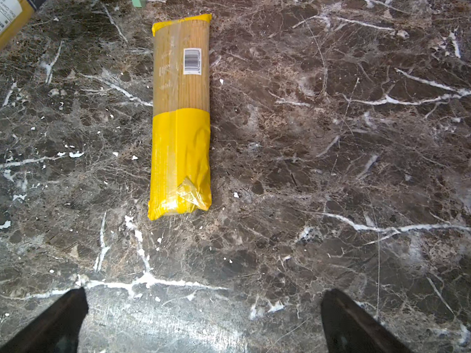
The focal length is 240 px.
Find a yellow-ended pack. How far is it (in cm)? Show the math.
Pixel: (180, 131)
Endpoints: (179, 213), (180, 19)
Apparent size = √((180 - 179)² + (213 - 19)²) = 194 px
Real size ≈ 25.6 cm
Distance from the camera = focal length · real size / apparent size = 240 · 25.6 / 194 = 31.7 cm
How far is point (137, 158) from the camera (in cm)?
33.4
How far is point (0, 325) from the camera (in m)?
0.302
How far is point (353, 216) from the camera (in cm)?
30.5
